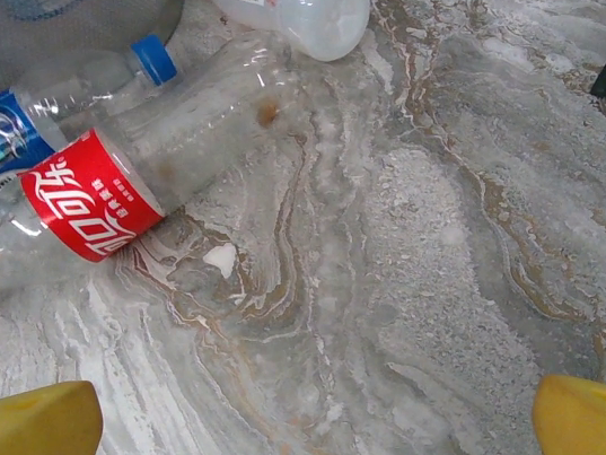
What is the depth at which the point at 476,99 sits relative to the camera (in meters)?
0.266

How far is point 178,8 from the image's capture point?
1.200 feet

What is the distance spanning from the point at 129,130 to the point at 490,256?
201mm

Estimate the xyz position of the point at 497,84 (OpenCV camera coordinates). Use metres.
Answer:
(0.119, -0.088, 0.268)

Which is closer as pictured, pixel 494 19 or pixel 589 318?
pixel 589 318

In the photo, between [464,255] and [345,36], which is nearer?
[464,255]

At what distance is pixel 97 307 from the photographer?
10.10 inches

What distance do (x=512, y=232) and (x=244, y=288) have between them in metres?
0.144

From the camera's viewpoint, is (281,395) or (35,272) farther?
(35,272)

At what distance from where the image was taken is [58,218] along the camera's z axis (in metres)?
0.224

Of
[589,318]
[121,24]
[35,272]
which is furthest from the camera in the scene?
[121,24]

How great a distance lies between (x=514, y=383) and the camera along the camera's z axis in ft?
0.619

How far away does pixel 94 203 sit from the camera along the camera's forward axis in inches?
8.85

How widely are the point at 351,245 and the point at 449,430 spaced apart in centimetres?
10.1

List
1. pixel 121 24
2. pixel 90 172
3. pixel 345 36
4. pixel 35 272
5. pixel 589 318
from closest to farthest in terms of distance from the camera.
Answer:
pixel 589 318 < pixel 90 172 < pixel 35 272 < pixel 345 36 < pixel 121 24

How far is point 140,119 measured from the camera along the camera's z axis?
0.813 ft

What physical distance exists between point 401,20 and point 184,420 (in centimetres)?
29.1

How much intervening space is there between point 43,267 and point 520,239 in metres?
0.253

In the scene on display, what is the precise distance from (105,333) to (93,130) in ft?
0.366

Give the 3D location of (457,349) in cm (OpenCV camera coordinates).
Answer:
(7.2, 5.6, 20.1)

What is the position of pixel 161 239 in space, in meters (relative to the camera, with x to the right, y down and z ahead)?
(-0.085, 0.008, 0.269)

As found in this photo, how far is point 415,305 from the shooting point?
21.5 cm

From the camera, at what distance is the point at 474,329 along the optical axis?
0.667 ft
